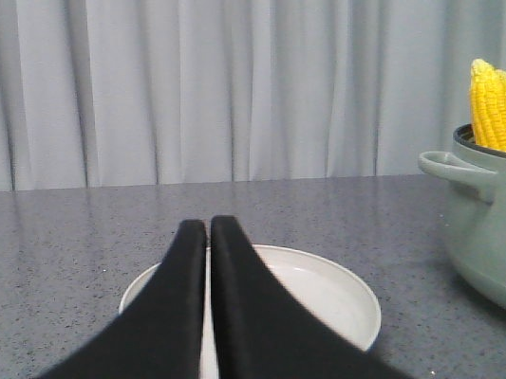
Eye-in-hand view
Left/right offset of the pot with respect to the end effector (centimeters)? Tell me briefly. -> 21.7 cm right to line up with the pot.
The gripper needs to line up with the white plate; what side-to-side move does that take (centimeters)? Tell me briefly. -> 11.3 cm right, more or less.
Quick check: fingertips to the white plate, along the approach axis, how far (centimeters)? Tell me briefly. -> Around 21.2 cm forward.
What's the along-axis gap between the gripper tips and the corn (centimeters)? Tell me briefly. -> 31.2 cm.
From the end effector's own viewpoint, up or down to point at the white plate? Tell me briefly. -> Shift down.
